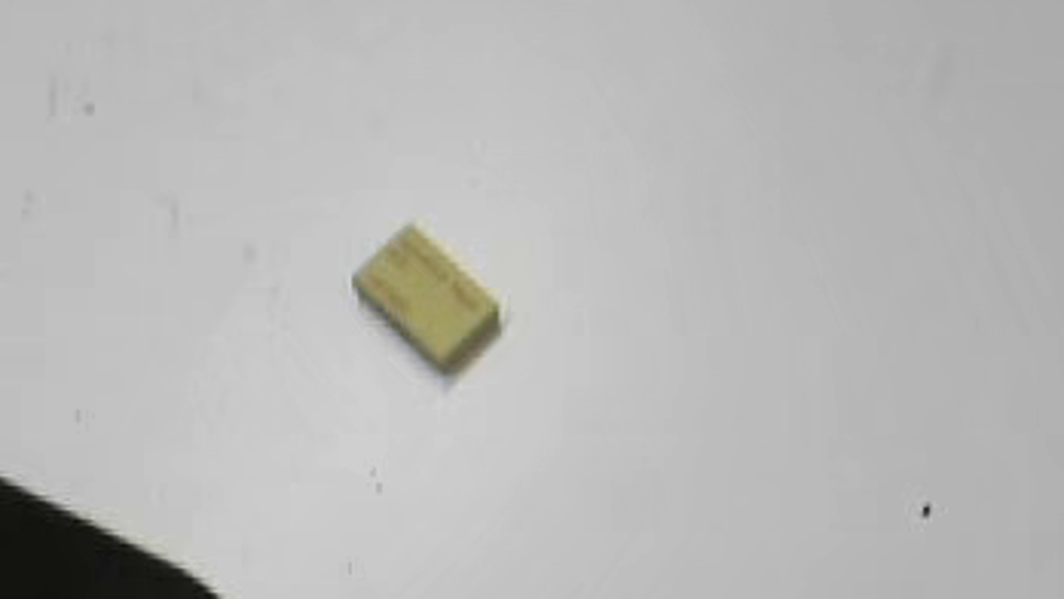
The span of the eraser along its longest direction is 1.4 inches.
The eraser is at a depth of 14.5 inches.
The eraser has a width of 0.9 inches.
